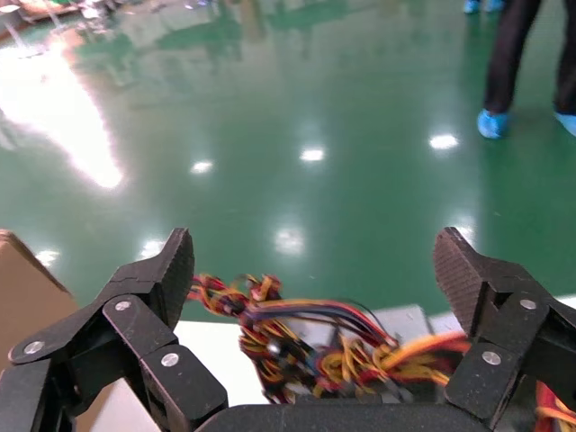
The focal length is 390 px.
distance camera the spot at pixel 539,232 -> 132.9 cm or so.
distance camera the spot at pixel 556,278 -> 119.7 cm or so.
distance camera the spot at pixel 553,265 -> 122.8 cm or so.
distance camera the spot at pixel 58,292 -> 48.5 cm or so.
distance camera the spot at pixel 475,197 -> 152.1 cm or so.
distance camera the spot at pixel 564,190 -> 143.8 cm or so.
